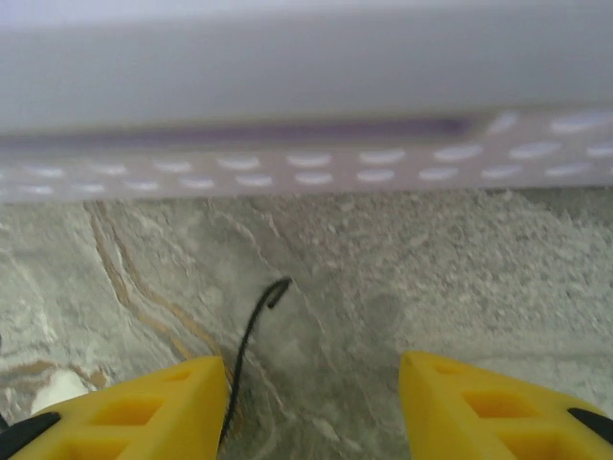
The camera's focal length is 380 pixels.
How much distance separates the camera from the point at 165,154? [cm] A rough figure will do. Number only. 7
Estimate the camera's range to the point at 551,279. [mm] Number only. 104
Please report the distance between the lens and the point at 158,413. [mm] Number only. 65
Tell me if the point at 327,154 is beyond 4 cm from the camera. Yes.
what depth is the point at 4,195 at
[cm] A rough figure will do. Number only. 11
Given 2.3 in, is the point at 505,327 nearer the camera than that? No.
